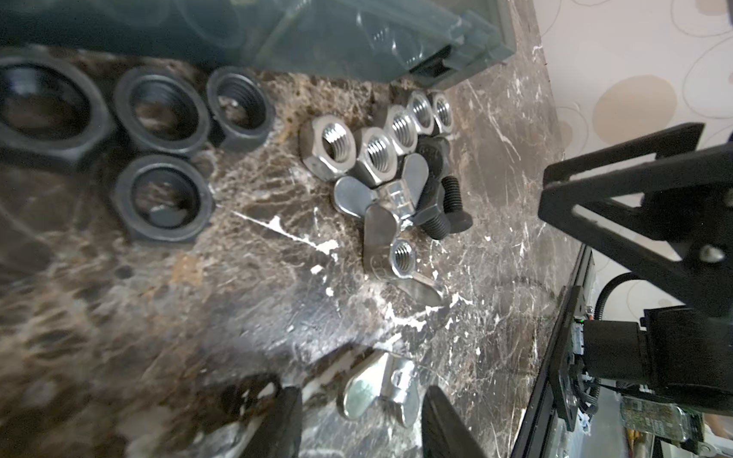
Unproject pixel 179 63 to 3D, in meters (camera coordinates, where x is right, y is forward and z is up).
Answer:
(-0.056, 0.087, 0.046)

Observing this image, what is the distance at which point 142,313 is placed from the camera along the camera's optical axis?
0.072m

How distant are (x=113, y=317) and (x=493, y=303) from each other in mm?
228

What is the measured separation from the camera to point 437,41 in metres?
0.116

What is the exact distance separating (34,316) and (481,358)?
0.217 meters

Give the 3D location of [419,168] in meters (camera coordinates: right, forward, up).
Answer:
(0.026, 0.145, 0.028)

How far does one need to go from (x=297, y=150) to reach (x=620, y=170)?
0.466 feet

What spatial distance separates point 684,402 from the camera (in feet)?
0.884

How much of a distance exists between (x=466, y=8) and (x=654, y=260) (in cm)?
16.3

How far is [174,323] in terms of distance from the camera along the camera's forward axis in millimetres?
77

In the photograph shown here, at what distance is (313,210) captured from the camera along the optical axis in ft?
0.378

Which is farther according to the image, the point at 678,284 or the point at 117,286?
the point at 678,284

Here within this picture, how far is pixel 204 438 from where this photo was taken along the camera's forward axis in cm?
7.8

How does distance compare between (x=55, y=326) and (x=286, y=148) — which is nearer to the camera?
(x=55, y=326)

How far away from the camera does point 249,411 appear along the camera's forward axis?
87mm

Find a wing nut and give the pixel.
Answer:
(376, 396)

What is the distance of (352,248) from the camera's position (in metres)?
0.127
